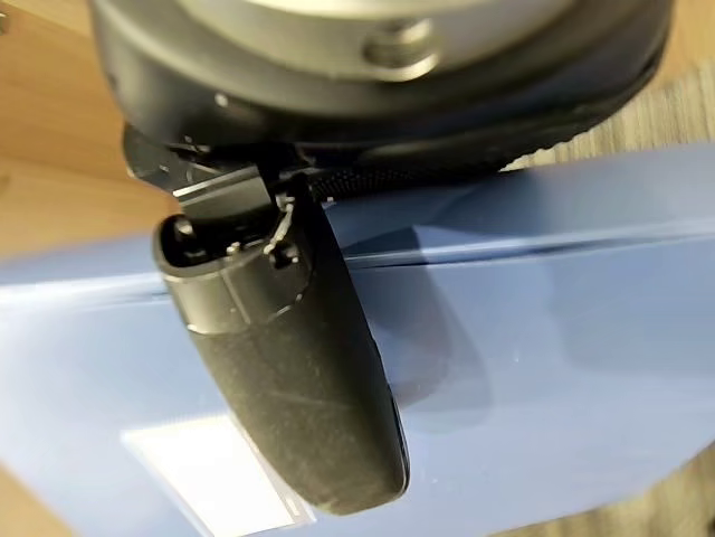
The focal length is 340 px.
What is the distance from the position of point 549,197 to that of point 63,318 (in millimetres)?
138

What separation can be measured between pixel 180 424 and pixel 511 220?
4.93 inches

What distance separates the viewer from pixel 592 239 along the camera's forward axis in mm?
86

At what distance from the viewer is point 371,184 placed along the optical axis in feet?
0.284

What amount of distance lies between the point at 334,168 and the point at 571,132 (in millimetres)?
51

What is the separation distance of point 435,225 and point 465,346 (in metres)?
0.040

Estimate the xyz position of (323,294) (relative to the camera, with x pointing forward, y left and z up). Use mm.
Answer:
(65, 7, -3)

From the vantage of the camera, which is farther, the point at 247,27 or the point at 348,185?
the point at 348,185

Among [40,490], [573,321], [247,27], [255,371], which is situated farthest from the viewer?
[40,490]

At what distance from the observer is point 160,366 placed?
0.102 meters

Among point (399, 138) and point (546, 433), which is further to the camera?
point (546, 433)

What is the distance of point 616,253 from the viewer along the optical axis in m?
0.087

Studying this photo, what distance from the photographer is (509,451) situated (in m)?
0.149

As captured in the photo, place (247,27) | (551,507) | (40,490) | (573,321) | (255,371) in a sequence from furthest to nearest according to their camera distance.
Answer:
(551,507) → (40,490) → (573,321) → (255,371) → (247,27)

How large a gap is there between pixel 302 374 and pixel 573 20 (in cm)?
6.9

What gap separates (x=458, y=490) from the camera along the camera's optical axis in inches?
6.68

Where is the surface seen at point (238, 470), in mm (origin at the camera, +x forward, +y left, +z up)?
(139, 49, -78)

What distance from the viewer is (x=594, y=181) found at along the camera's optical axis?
10.2cm

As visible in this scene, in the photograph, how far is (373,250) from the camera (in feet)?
0.283

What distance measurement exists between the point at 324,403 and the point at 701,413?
0.156m

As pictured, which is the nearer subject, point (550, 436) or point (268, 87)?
point (268, 87)

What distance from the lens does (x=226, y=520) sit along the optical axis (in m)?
0.161

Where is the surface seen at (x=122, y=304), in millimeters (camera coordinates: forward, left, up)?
(90, 63, -7)
